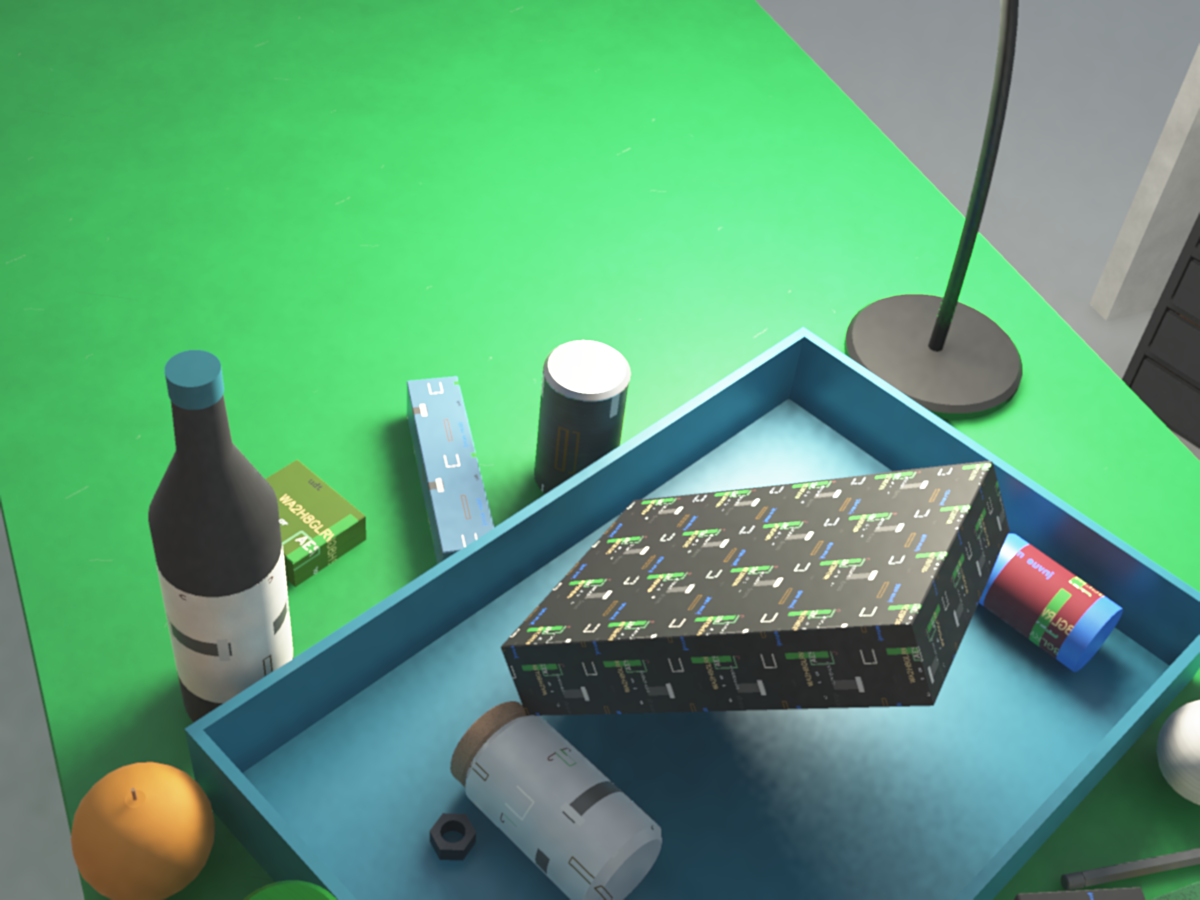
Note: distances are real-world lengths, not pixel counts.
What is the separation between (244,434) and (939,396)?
58.6cm

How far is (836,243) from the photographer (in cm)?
143.5

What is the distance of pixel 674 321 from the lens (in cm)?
132.9

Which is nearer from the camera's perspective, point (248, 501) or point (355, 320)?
point (248, 501)

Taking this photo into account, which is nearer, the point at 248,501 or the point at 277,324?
the point at 248,501

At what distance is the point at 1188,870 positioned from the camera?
0.977m

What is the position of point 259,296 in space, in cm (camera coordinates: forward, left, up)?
(130.2, 30.3, 13.7)

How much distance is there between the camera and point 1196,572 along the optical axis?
116.9cm

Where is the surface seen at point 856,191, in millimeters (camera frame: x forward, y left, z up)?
(1501, -263, 265)

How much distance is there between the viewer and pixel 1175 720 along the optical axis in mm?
998

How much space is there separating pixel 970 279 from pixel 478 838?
76.4cm

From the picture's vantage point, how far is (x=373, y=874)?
0.919 m

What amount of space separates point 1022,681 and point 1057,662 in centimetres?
3.6

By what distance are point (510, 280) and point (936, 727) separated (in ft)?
1.871

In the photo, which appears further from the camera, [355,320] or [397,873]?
[355,320]

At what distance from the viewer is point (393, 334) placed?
1283mm

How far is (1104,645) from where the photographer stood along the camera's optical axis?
1103mm
